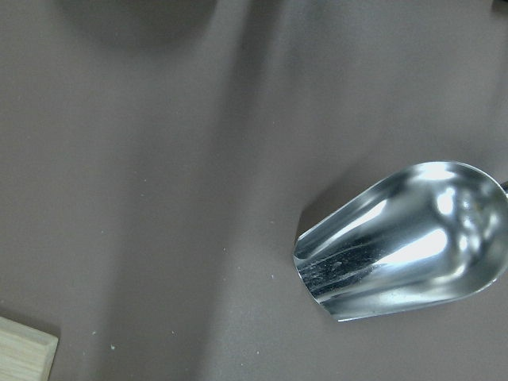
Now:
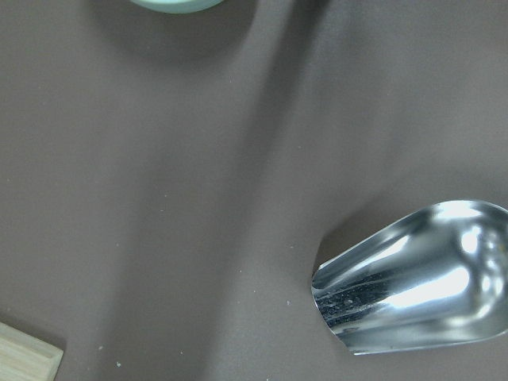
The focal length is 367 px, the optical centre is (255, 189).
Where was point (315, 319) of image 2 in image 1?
[299, 290]
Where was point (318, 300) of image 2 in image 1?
[301, 271]
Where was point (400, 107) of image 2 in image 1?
[370, 75]
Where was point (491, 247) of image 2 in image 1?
[466, 207]
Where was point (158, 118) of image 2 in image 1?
[132, 104]
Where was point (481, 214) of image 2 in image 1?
[455, 176]
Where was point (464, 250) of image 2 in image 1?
[440, 212]
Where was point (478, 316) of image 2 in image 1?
[457, 275]
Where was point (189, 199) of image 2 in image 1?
[168, 182]
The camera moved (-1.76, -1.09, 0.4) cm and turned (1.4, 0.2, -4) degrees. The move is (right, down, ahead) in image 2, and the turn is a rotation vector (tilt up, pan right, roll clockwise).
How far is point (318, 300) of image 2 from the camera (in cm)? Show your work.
Same point in image 1: (301, 271)
Lens distortion: small
Without the rotation = (301, 271) rotated by (-1.4, -0.2, 4) degrees = (294, 283)
Disparity in x = 294 - 318 = -24 px
Pixels from centre = 294 - 255 = 39 px
Depth = (focal length · move right - pixels from centre · move ahead) / disparity = (367 · (-1.76) - 39 · 0.4) / (-24) = (-645.92 - 15.6) / (-24) = -661.52 / (-24) = 27.6 cm
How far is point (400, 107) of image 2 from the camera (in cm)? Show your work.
Same point in image 1: (370, 75)
Lens distortion: small
Without the rotation = (370, 75) rotated by (-1.4, -0.2, 4) degrees = (375, 93)
Disparity in x = 375 - 400 = -25 px
Pixels from centre = 375 - 255 = 120 px
Depth = (focal length · move right - pixels from centre · move ahead) / disparity = (367 · (-1.76) - 120 · 0.4) / (-25) = (-645.92 - 48) / (-25) = -693.92 / (-25) = 27.8 cm
